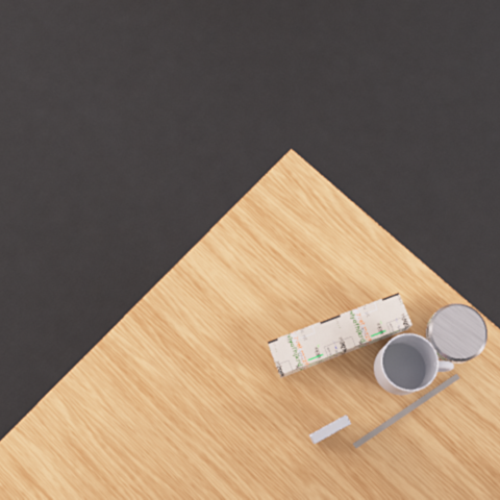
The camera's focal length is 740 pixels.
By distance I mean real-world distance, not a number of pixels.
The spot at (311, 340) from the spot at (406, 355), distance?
about 5.9 in
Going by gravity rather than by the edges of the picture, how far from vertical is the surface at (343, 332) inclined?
about 90 deg
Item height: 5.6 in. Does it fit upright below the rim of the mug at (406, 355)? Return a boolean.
false
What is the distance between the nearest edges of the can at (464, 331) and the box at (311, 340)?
about 1.1 in
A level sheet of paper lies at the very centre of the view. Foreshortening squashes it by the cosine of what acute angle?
about 15 deg
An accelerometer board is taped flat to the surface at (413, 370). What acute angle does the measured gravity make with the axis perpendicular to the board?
about 0 deg
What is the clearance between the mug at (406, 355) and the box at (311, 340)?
about 0.4 in
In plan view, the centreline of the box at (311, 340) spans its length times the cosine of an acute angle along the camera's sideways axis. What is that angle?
about 20 deg
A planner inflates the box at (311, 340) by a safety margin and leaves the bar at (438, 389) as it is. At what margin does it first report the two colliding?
about 3.6 in
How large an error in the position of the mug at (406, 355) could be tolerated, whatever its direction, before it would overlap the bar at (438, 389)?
about 0.5 in
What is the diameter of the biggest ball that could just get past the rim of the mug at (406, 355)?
about 2.9 in
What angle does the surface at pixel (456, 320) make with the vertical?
about 90 deg
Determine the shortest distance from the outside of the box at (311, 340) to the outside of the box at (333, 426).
about 3.3 in
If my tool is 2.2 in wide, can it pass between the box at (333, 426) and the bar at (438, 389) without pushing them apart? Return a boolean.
false
